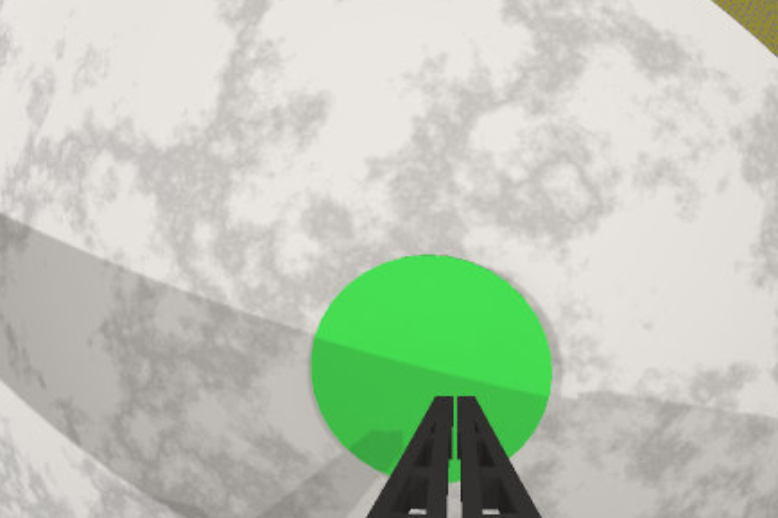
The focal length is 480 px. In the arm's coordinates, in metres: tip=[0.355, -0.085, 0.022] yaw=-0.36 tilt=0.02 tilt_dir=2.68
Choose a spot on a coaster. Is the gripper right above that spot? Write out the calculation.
Coaster: pixel (427, 352)
Going straight down, the gripper lands at: (457, 370)
Error right in the image ~ -0.012 m
Error up in the image ~ 0.007 m
Image right, in the arm's axes = (cos(yaw), sin(yaw)) = (cos(-0.36), sin(-0.36)) = (0.936, -0.352)
Image up, in the arm's axes = (-sin(yaw), cos(yaw)) = (0.352, 0.936)
Move = error right * image right + error up * image up = -0.012 * (0.936, -0.352) + 0.007 * (0.352, 0.936) = (-0.009, 0.011) m
New position = tip + move = (0.355, -0.085) + (-0.009, 0.011) = (0.346, -0.074) m
Distance to move = sqrt((-0.009)**2 + 0.011**2) = 0.014 m
Lined up (within 0.02 m)? 0.014 < 0.02, so yes
